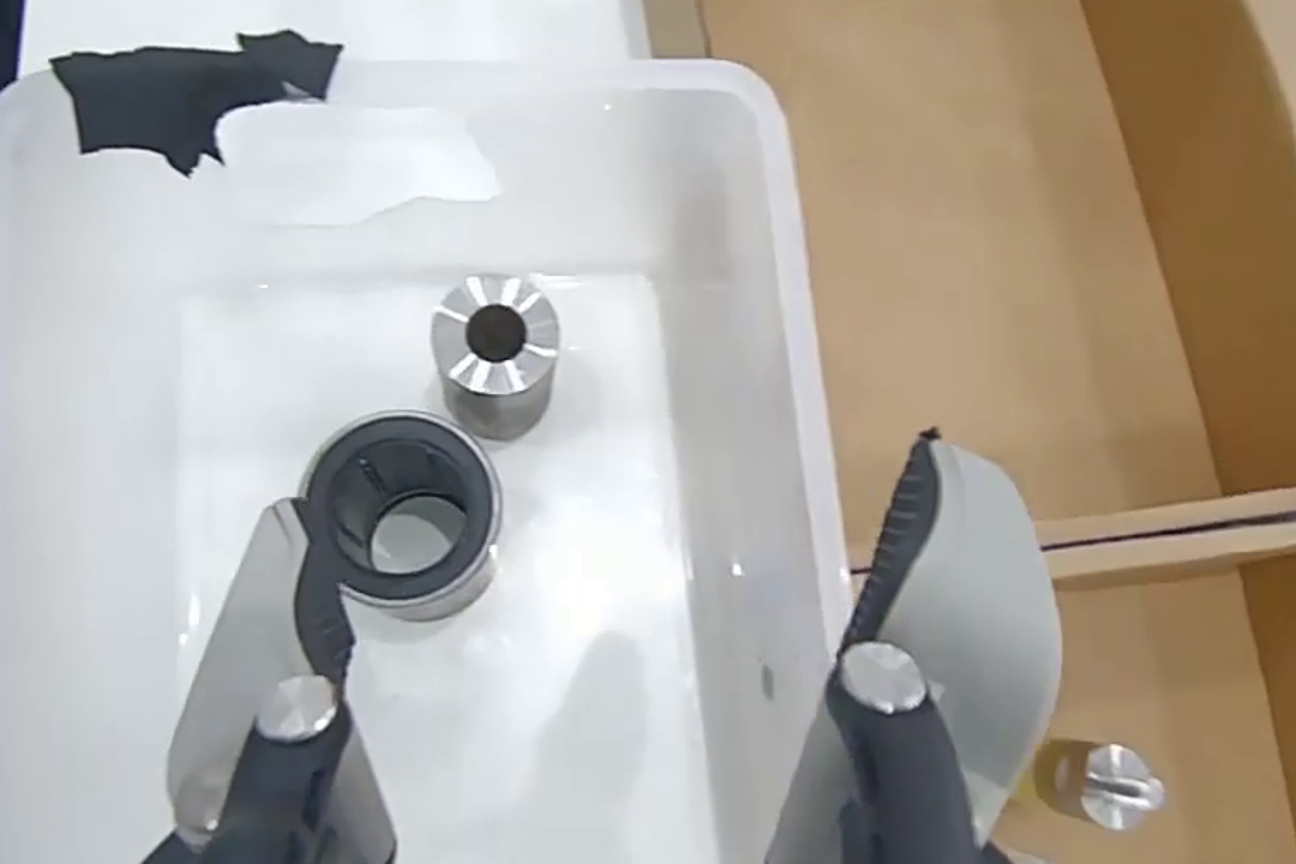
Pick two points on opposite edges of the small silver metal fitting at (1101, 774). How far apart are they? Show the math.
True size ≈ 2.5 cm
Endpoints: (1086, 821), (1112, 743)
Size in the image = sqrt((1112 - 1086)^2 + (821 - 743)^2) = 82 px
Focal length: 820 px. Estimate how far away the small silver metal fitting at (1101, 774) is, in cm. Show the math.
Distance from the camera = focal length * true size / size in the image = 820 * 2.5 / 82 = 25.0 cm
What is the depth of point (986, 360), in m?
0.31
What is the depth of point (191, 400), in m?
0.28
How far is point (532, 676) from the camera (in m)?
0.27
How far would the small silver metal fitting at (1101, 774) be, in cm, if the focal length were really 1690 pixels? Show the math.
Distance from the camera = focal length * true size / size in the image = 1690 * 2.5 / 82 = 51.5 cm
